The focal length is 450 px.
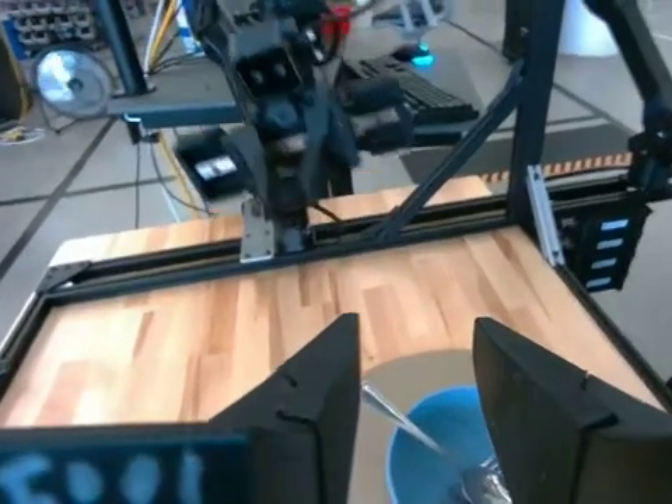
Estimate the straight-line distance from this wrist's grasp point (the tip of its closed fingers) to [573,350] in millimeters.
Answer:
486

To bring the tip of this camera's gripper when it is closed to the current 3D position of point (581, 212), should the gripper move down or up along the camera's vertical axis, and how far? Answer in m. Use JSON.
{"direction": "up", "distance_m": 0.086}

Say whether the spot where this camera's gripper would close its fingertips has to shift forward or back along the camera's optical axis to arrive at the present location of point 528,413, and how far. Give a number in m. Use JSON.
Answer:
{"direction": "back", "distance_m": 0.035}

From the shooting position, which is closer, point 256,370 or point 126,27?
point 256,370

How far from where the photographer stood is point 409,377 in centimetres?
51.1

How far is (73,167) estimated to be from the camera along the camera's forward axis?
3241 millimetres

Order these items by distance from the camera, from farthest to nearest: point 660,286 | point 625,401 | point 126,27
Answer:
1. point 660,286
2. point 126,27
3. point 625,401

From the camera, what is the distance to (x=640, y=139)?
0.686 m

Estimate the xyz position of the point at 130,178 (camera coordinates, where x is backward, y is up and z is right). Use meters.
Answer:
(-3.004, 0.465, -1.289)

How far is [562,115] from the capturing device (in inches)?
116.04

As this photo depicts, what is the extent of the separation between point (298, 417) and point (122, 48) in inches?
41.78

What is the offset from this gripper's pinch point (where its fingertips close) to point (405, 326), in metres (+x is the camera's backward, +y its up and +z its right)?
(-0.468, -0.076, 0.069)

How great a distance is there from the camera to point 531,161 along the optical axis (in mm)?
648

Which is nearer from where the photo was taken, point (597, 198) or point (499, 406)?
point (499, 406)

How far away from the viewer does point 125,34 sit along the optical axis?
0.932 metres

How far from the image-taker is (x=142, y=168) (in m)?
3.109

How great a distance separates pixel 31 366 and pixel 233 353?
0.259m

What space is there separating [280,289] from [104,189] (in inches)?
104.67

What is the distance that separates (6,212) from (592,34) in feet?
14.505

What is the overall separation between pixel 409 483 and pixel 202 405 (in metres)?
0.260

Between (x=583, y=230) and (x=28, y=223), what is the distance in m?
2.900

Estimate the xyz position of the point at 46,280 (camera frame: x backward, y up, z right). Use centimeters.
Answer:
(-71.9, -4.3, -43.0)

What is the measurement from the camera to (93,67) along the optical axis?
3478 millimetres

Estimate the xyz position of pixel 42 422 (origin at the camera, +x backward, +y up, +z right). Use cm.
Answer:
(-53.7, -19.1, -32.7)

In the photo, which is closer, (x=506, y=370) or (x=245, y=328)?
(x=506, y=370)

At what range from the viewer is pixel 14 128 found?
12.523 ft

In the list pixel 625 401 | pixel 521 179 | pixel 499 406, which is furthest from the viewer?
pixel 521 179
